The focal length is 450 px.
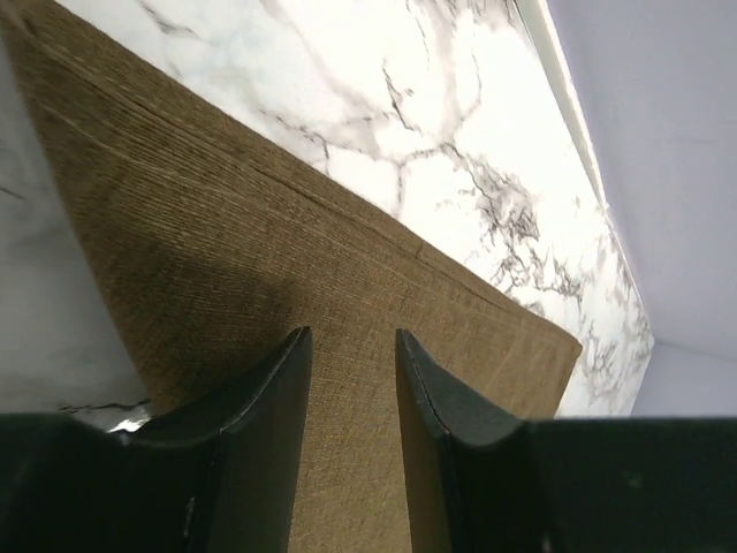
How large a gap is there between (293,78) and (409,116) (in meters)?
0.06

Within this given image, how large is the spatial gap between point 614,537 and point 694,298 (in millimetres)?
669

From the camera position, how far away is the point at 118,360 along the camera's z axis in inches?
4.69

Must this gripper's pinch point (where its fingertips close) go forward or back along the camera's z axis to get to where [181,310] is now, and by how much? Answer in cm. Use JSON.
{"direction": "back", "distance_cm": 2.4}

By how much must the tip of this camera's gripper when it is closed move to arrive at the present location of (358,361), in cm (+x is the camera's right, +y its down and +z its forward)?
(0.1, 1.5, 4.2)

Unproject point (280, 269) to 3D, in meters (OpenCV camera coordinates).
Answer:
(-0.030, -0.004, 0.147)

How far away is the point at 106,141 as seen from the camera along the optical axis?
10.1cm

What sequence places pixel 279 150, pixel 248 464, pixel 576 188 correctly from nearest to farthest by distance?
pixel 248 464, pixel 279 150, pixel 576 188

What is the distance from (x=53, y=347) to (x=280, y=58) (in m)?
0.10

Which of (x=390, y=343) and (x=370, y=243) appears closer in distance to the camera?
(x=370, y=243)

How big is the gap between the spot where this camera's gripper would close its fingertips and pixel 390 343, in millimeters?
59

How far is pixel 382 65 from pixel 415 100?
23 millimetres

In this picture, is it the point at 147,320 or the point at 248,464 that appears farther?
the point at 147,320

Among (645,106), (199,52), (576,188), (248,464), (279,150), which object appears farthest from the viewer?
(576,188)

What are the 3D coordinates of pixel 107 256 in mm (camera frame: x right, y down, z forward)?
(-64, -6, 108)

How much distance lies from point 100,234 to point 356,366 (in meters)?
0.11

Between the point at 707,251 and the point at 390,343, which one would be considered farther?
the point at 707,251

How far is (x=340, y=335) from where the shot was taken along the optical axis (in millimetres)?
178

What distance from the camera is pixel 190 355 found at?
0.13 m

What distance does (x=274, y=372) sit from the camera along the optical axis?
0.340 feet

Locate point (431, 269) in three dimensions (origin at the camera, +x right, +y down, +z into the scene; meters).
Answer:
(0.028, -0.006, 0.214)

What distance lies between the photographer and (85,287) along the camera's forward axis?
10.9 centimetres

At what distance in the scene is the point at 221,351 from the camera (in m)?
0.14

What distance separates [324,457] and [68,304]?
0.395 feet

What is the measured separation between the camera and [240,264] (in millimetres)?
135

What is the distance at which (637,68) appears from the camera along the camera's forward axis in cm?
26.2

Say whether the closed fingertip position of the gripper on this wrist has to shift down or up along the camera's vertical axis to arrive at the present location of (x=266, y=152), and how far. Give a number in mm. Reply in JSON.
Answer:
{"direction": "up", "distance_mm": 57}
